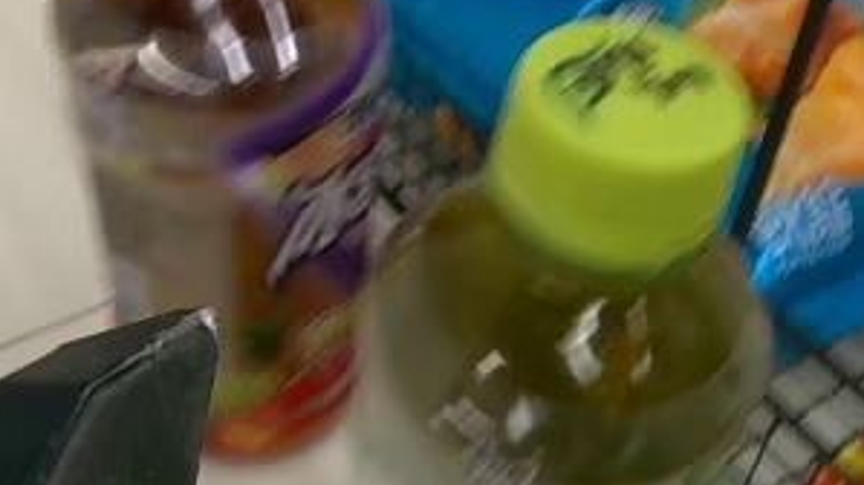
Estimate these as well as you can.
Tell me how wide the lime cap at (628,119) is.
1.1 inches
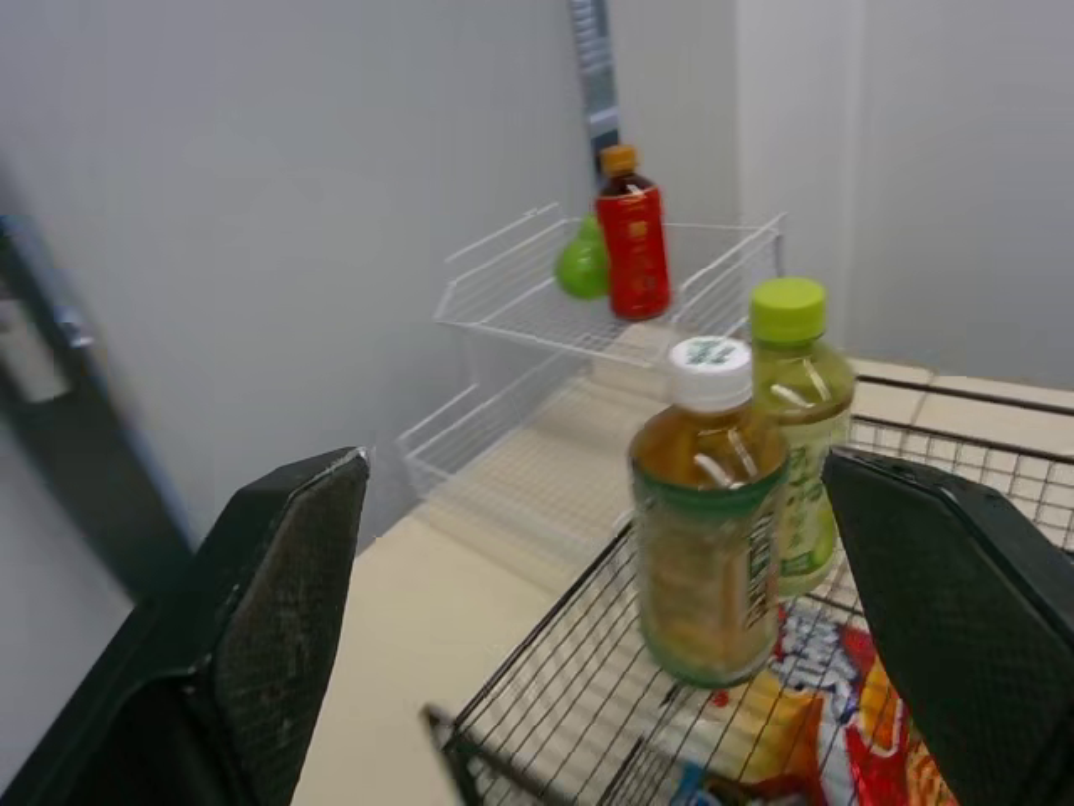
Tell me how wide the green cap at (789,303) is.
1.1 inches
